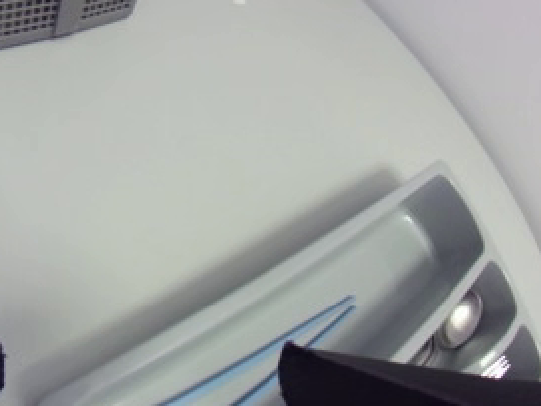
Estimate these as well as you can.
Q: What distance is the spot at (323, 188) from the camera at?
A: Roughly 366 millimeters from the viewpoint.
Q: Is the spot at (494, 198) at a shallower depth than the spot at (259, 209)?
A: No
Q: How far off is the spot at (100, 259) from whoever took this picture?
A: Around 242 millimeters.
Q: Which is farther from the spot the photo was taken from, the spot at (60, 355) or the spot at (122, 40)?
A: The spot at (122, 40) is deeper.
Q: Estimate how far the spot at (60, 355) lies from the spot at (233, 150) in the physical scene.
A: Approximately 193 millimeters.
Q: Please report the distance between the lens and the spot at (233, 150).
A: Roughly 336 millimeters.
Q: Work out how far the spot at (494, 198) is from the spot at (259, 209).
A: It comes to 369 millimeters.
